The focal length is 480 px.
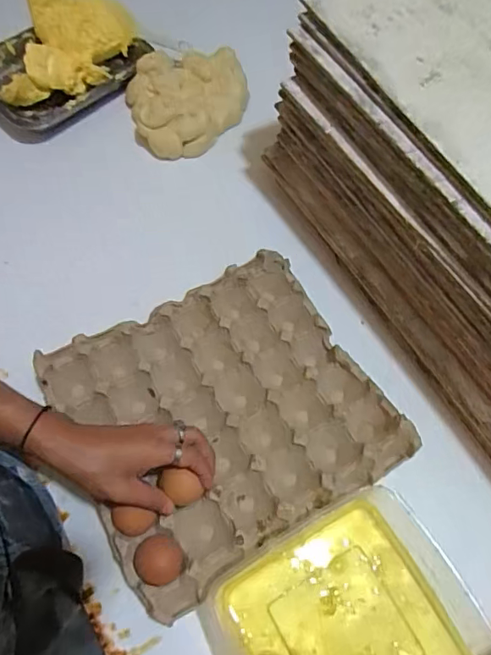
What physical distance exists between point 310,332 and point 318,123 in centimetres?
23.0

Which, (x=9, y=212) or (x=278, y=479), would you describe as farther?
(x=9, y=212)

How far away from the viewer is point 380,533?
0.49 meters

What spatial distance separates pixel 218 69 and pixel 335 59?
332 mm

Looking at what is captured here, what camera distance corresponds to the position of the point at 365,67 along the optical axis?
0.45m

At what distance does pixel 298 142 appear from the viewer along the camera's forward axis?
1.979ft

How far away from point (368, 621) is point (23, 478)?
0.35 m

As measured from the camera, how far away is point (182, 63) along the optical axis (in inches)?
29.88

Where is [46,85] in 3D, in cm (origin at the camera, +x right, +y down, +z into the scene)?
(-29.2, -35.6, 71.3)

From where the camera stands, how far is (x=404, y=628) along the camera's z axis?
460 mm

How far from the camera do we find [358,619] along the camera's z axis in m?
0.46

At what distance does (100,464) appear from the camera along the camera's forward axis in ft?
1.33

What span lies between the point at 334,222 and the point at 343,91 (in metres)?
0.17

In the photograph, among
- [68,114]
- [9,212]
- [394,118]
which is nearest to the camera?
[394,118]

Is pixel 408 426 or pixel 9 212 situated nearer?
pixel 408 426

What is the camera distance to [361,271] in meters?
0.59

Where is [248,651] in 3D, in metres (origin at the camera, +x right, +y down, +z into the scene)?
(0.003, 0.299, 0.447)

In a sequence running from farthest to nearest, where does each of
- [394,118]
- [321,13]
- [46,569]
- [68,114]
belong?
1. [68,114]
2. [321,13]
3. [394,118]
4. [46,569]

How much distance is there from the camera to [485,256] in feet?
1.35

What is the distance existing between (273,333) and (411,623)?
1.055 feet

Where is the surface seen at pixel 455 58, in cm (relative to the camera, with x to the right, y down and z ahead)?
(20.5, -26.3, 47.4)

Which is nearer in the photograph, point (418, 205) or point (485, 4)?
point (418, 205)

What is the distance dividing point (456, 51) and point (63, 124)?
54.7 cm
